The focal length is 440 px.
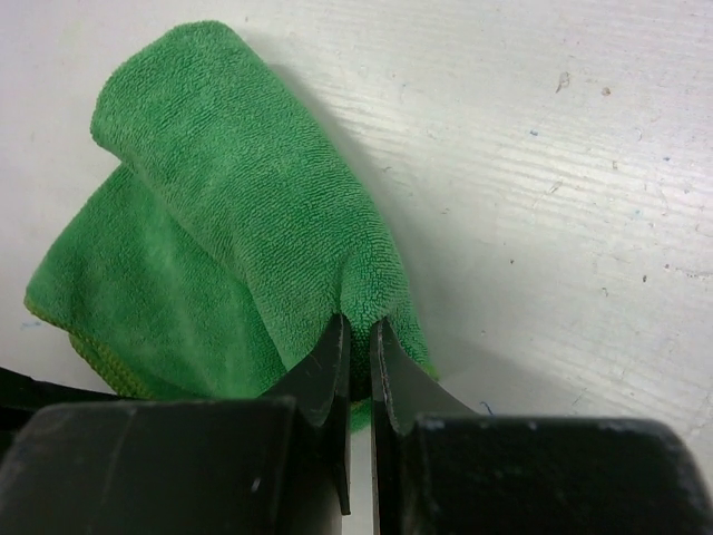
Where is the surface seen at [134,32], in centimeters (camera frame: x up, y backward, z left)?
(11.9, -21.3, 11.4)

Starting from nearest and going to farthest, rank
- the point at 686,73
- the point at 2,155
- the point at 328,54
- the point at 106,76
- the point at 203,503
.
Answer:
the point at 203,503 → the point at 686,73 → the point at 328,54 → the point at 106,76 → the point at 2,155

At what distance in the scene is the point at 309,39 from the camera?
0.186 meters

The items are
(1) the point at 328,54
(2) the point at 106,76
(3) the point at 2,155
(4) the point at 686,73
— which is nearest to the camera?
(4) the point at 686,73

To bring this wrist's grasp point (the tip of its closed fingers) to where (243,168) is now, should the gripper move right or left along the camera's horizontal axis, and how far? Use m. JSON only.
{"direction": "left", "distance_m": 0.041}

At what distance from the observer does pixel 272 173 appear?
149mm

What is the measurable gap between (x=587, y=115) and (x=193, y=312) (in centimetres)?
17.6

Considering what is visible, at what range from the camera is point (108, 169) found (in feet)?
0.738

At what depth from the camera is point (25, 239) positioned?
0.248 metres

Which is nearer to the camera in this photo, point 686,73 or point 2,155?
point 686,73

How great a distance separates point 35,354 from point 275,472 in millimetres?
288

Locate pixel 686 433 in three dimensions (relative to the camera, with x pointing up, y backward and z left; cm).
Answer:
(-5.7, -15.6, -11.6)

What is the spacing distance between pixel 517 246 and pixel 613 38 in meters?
0.080

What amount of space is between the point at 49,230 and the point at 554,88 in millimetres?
262

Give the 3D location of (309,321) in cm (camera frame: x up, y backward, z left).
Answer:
(-1.5, -14.2, 1.8)

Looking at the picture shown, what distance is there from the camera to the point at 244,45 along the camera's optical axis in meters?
0.163

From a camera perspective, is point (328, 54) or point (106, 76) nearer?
point (328, 54)

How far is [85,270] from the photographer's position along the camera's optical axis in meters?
0.201

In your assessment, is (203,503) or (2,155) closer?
(203,503)

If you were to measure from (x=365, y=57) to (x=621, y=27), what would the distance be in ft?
0.307

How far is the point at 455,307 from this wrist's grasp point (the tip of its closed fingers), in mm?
47

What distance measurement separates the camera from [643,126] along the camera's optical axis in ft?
0.498

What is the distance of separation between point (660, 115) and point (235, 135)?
0.148m

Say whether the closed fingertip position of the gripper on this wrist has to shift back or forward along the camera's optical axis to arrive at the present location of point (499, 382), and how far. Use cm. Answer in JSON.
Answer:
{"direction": "forward", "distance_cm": 2.5}

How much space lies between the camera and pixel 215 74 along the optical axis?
15.7 centimetres

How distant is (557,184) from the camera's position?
0.531ft

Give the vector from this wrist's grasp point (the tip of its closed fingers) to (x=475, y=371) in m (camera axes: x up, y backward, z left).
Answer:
(-0.021, -0.028, -0.046)
